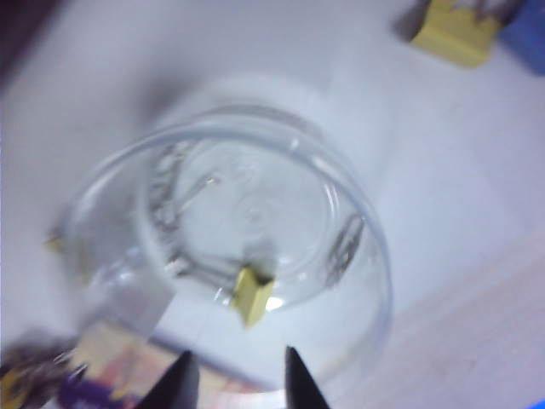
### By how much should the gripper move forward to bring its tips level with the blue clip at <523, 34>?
0.075 m

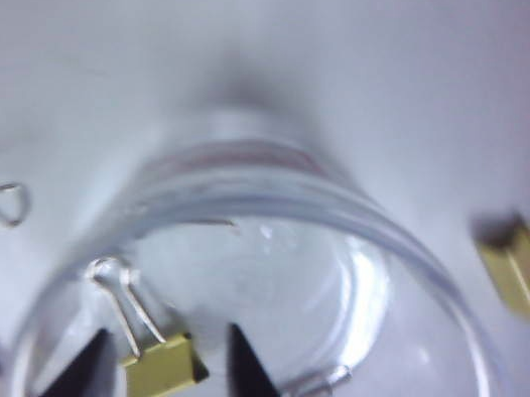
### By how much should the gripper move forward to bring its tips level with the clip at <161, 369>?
0.033 m

